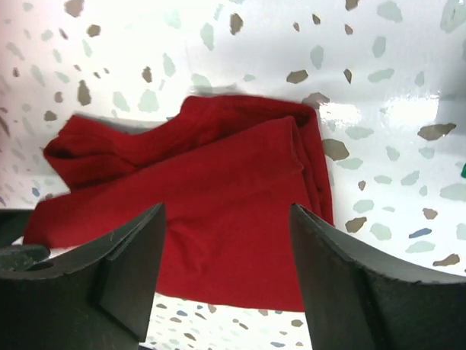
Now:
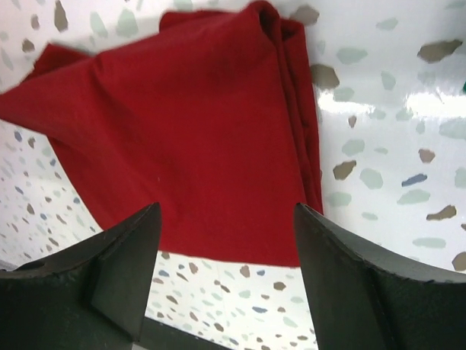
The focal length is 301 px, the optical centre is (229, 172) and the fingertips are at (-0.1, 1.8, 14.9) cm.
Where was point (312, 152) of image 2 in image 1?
[326, 211]
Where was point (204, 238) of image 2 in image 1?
[227, 288]
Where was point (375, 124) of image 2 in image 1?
[382, 188]
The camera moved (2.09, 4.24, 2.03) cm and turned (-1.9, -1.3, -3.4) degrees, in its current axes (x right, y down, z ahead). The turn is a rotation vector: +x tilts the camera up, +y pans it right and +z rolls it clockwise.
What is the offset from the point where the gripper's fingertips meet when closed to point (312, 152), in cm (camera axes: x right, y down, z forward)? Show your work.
Same point in image 1: (326, 211)
Lens distortion: small
Without the rotation = (326, 211) rotated by (1.9, 1.3, 3.4) degrees = (331, 207)
Disparity in y = 207 - 152 = 55 px
Pixels from centre = 207 - 172 = 35 px
Depth = (focal length * move down - pixels from centre * move ahead) / disparity = (301 * 4.24 - 35 * 2.03) / 55 = (1276.24 - 71.05) / 55 = 1205.19 / 55 = 21.9 cm
Right of the camera = (x - centre x) * depth / focal length = (312 - 229) * 21.9 / 301 = 6.0 cm
Down from the camera = (y - centre y) * depth / focal length = (152 - 172) * 21.9 / 301 = -1.5 cm
Offset = (right, down, depth) - fingertips = (6.0, -1.5, 21.9) - (-0.1, 1.8, 14.9) = (6.1, -3.3, 7.0) cm
Between the fingers? no
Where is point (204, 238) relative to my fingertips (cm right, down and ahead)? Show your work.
Same point in image 1: (227, 288)
Lens distortion: small
Without the rotation = (227, 288) rotated by (1.9, 1.3, 3.4) degrees = (227, 277)
Disparity in y = 277 - 238 = 39 px
Pixels from centre = 277 - 172 = 105 px
Depth = (focal length * move down - pixels from centre * move ahead) / disparity = (301 * 4.24 - 105 * 2.03) / 39 = (1276.24 - 213.15) / 39 = 1063.09 / 39 = 27.3 cm
Right of the camera = (x - centre x) * depth / focal length = (204 - 229) * 27.3 / 301 = -2.3 cm
Down from the camera = (y - centre y) * depth / focal length = (238 - 172) * 27.3 / 301 = 6.0 cm
Offset = (right, down, depth) - fingertips = (-2.3, 6.0, 27.3) - (-0.1, 1.8, 14.9) = (-2.2, 4.2, 12.4) cm
Between the fingers? no
